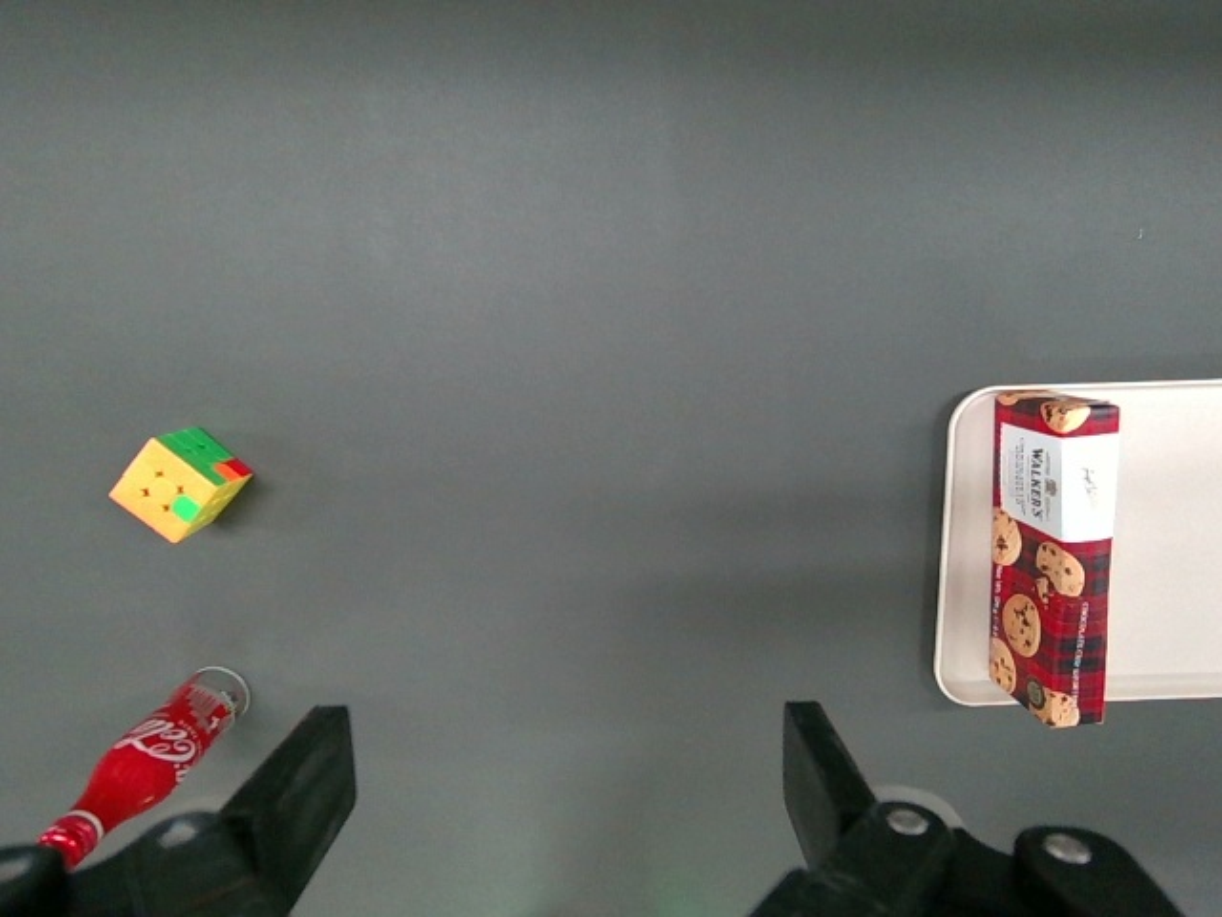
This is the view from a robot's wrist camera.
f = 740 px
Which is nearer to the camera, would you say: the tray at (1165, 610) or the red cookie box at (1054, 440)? the red cookie box
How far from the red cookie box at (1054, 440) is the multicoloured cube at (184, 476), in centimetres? 60.7 centimetres
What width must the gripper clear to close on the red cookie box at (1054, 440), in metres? 0.088 metres
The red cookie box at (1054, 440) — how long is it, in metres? 0.235 metres
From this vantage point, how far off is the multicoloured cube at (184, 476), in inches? 20.6 inches
